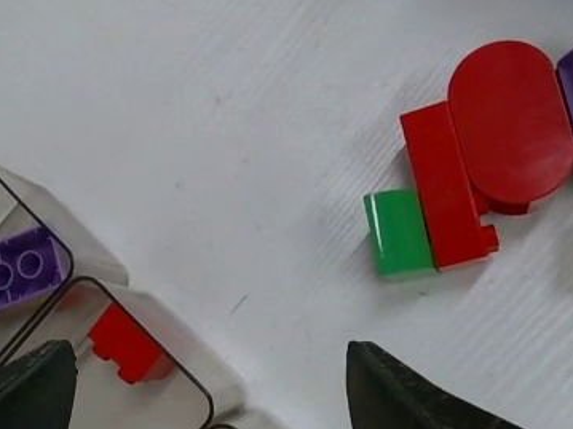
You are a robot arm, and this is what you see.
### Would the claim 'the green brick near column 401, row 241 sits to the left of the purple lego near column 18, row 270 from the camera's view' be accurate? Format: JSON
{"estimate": "no"}

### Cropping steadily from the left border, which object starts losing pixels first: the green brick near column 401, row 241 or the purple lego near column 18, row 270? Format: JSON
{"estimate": "the purple lego"}

